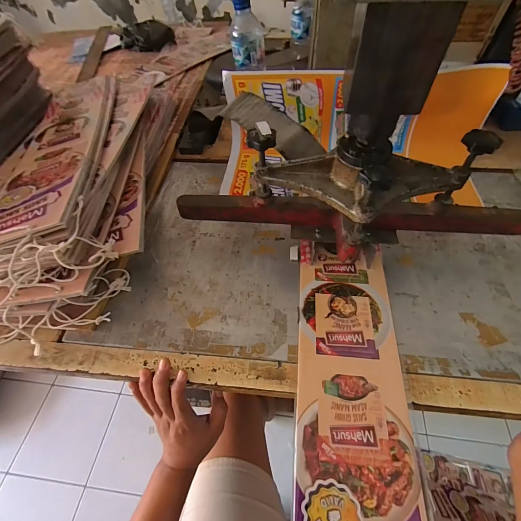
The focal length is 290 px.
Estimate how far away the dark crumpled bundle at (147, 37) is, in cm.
95.2
